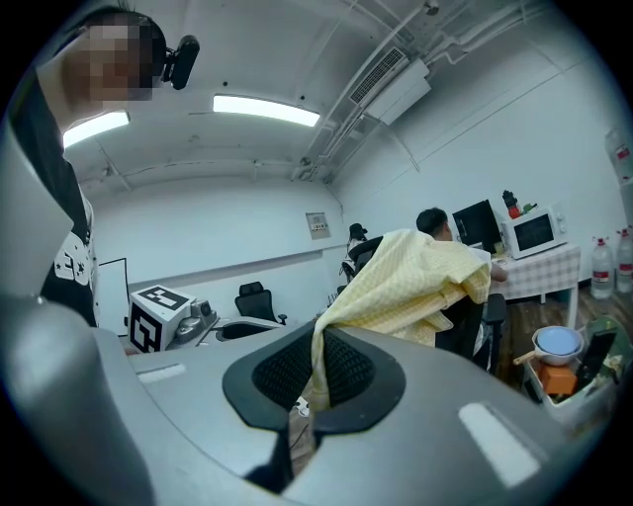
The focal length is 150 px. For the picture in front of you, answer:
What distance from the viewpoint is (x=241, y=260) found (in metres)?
2.184

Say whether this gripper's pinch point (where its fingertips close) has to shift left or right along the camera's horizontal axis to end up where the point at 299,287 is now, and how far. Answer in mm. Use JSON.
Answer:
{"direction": "left", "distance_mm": 334}

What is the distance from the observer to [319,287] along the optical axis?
2.744 metres

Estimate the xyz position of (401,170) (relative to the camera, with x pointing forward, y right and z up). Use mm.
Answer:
(2013, 1277, 1206)

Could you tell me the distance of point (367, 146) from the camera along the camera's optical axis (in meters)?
2.376

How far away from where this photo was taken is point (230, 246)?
84.54 inches

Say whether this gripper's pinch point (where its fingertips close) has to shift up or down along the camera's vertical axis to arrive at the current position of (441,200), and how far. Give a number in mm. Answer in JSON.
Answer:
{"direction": "up", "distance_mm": 695}

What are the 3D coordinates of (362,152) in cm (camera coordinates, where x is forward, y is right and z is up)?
(249.0, 82.1, 179.5)

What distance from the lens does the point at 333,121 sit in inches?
76.38

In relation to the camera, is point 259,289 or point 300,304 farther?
point 300,304

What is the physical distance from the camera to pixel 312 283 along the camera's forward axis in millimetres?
2695

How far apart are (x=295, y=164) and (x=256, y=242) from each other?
1.545m

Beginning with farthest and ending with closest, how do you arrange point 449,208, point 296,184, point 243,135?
1. point 296,184
2. point 243,135
3. point 449,208

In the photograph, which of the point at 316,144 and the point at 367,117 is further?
the point at 316,144

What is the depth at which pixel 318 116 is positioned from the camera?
1493mm

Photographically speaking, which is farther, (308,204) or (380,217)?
(308,204)

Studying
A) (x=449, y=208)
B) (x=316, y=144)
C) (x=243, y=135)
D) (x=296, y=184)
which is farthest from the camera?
(x=296, y=184)

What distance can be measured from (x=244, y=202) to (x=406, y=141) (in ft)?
9.161

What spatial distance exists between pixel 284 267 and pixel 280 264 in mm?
85

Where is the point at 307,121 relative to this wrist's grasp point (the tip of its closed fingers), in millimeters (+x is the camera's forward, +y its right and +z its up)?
(1423, -137, 1625)

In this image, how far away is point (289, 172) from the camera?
2835 mm

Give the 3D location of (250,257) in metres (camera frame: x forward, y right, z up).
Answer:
(2.259, -1.077, -0.148)

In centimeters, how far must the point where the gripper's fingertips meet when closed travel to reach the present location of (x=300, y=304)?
258.4

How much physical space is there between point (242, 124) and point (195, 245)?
76.25 inches

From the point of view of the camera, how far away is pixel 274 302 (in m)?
2.306

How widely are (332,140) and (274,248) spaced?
2101 mm

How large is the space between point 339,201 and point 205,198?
265.4 cm
